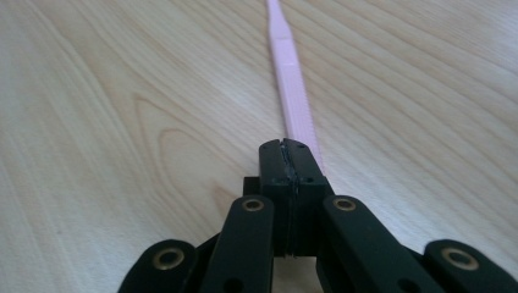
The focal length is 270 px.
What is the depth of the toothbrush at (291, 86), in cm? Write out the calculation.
Actual size ~ 1.3 cm
Opposite edges: (278, 90), (303, 84)
Size in pixels = sqrt((303 - 278)**2 + (90 - 84)**2) = 26 px
Distance from the camera = focal length * actual size / size in pixels = 270 * 1.3 / 26 = 13.5 cm
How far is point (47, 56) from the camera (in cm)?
17.0
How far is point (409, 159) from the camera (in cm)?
11.3
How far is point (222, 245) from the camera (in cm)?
5.6
